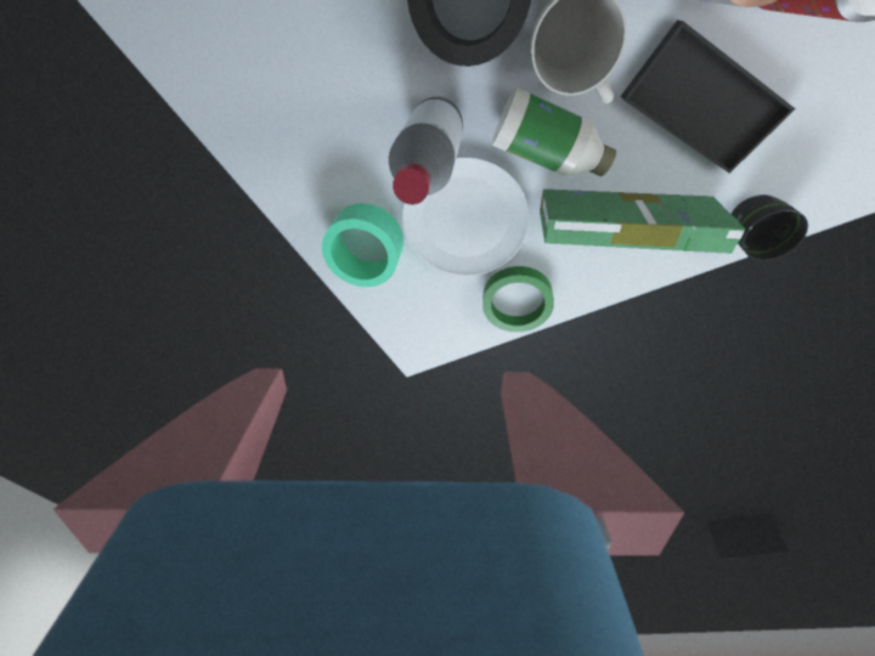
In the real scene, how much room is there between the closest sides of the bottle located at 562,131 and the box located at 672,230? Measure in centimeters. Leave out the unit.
2.8
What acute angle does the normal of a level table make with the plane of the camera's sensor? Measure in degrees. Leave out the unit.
50
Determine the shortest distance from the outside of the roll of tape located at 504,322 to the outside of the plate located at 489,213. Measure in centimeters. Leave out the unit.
1.1
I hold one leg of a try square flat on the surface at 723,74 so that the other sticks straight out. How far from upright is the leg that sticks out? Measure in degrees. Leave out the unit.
0
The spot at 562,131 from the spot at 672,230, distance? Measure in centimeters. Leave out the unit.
15.4
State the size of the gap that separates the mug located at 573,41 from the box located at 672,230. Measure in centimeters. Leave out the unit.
10.6
